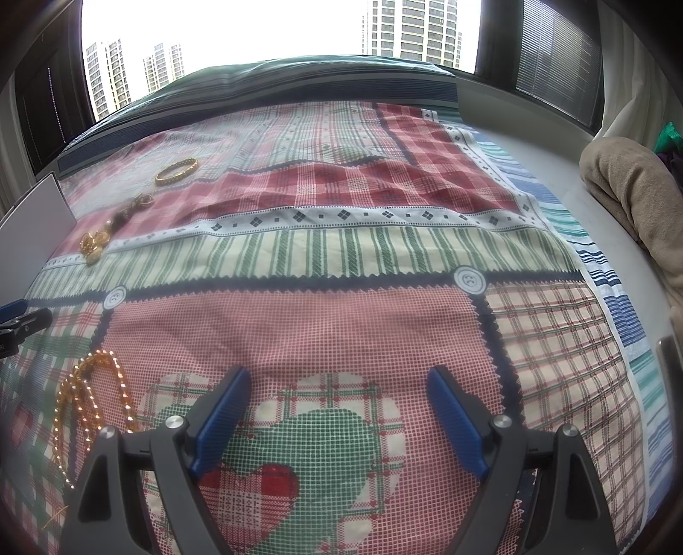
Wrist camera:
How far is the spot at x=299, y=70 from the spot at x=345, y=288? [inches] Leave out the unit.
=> 20.7
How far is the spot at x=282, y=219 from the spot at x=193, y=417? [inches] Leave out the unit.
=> 5.8
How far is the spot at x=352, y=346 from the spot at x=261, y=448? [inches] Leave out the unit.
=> 2.4
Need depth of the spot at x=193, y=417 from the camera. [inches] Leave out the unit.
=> 2.7
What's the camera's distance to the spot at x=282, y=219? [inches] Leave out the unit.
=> 7.1
